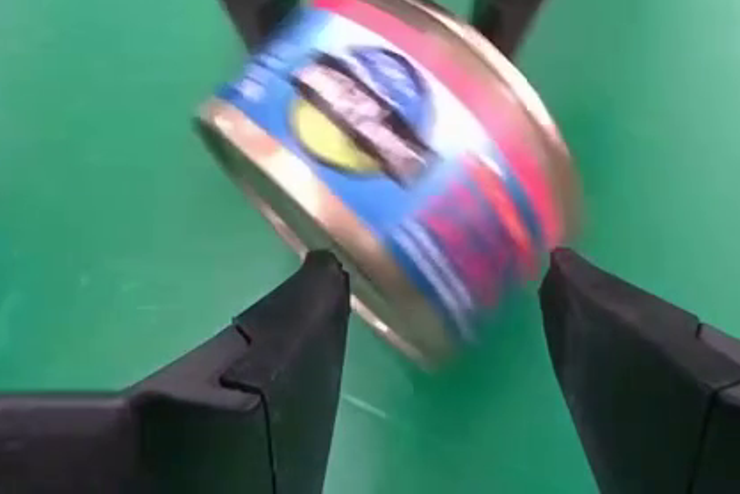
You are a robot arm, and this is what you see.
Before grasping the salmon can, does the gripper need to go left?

Yes

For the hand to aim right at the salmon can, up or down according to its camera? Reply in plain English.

In the wrist camera image, pointing straight at the salmon can requires the gripper to move up.

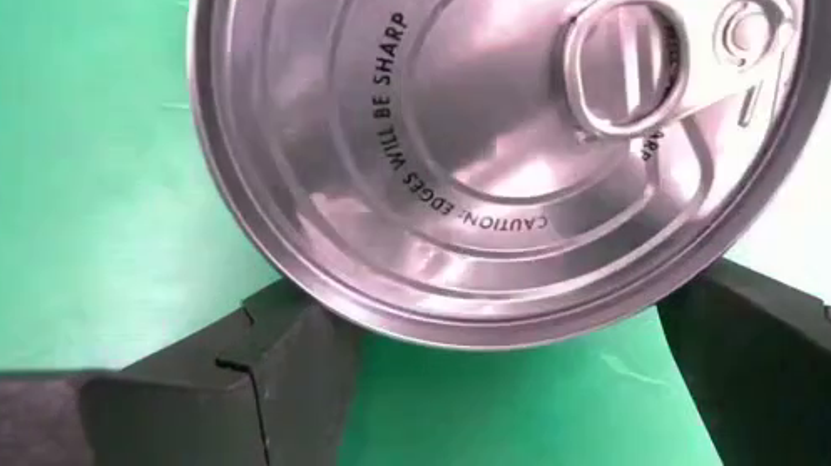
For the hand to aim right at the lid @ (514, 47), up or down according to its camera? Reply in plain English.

In the wrist camera image, pointing straight at the lid requires the gripper to move up.

